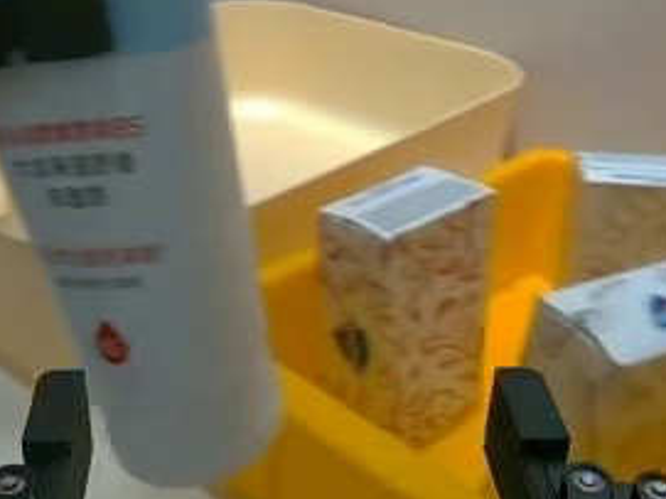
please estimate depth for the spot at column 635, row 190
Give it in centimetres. 38.0 cm.
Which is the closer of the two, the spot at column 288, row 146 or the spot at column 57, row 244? The spot at column 57, row 244.
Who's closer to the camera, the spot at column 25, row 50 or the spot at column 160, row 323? The spot at column 25, row 50.
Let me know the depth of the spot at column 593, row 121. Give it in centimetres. 56.8 cm.
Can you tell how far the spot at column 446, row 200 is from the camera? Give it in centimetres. 35.5 cm.
